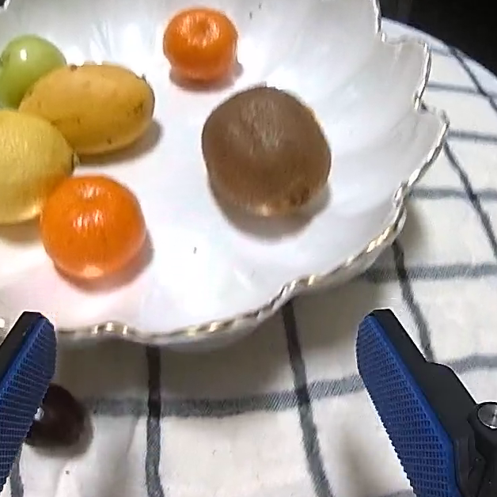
From the camera's angle, does the mango head right if it's pushed away from the kiwi?
Answer: no
Seen from the camera, does reaching the lemon from its right put the hand between the kiwi and the lemon?
Answer: yes
Would swinging the camera right bring the lemon closer to the middle of the image?
Answer: no
